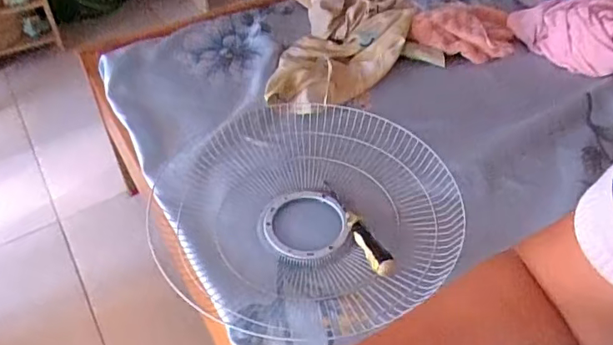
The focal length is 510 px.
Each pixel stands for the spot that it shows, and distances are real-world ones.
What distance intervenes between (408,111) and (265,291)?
47.6 centimetres

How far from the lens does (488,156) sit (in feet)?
2.773

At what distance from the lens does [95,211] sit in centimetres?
116.8

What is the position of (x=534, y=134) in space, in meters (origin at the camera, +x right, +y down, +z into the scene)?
(0.400, -0.066, 0.882)

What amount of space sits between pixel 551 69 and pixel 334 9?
0.465 metres

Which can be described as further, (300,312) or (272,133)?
(272,133)

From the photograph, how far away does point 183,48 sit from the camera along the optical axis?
1064 mm

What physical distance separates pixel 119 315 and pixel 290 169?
518 mm

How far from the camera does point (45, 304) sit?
1.093 metres

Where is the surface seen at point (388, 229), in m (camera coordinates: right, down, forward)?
(0.118, 0.081, 0.737)

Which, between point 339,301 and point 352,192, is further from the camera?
point 352,192

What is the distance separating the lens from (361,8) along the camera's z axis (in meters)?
1.066

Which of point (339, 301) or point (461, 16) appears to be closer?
point (339, 301)

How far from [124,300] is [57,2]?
137.8 centimetres

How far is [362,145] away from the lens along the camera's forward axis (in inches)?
32.87

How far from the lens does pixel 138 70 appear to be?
3.390 ft

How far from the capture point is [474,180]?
816 mm

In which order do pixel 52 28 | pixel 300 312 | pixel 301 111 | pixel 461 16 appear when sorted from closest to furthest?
pixel 300 312 → pixel 301 111 → pixel 461 16 → pixel 52 28

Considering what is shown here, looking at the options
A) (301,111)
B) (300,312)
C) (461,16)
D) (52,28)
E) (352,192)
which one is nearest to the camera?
(300,312)

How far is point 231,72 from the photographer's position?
1019mm

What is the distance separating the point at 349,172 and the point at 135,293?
0.560 meters

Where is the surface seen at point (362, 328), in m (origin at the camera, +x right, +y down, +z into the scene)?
(0.069, 0.190, 0.637)

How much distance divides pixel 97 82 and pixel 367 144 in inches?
24.78
